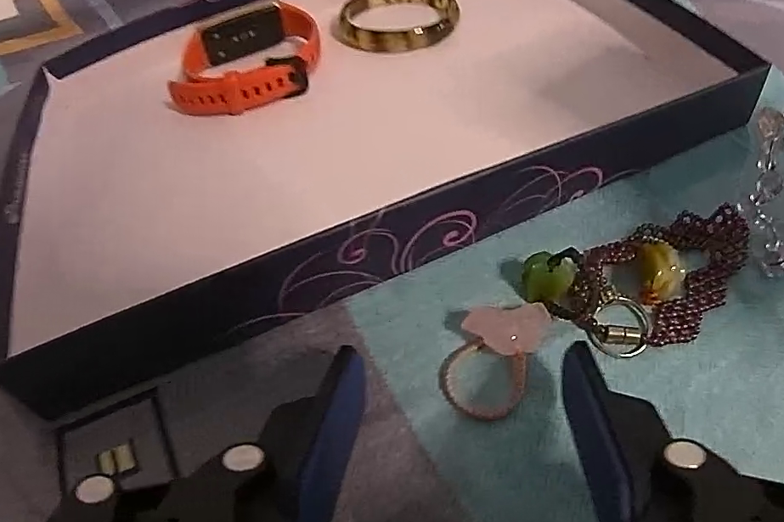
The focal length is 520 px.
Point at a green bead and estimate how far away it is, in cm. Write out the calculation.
Position in the image: (543, 283)
Edge pixels: (521, 277), (573, 277)
Apparent size = 573 - 521 = 52 px
Physical size ≈ 1.5 cm
Depth = focal length · physical size / apparent size = 520 · 1.5 / 52 = 15.0 cm
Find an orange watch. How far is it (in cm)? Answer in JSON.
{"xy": [284, 76], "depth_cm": 20.0}
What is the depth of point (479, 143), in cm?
19.2
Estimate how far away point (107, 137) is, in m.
0.196
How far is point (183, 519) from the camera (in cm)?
5.9
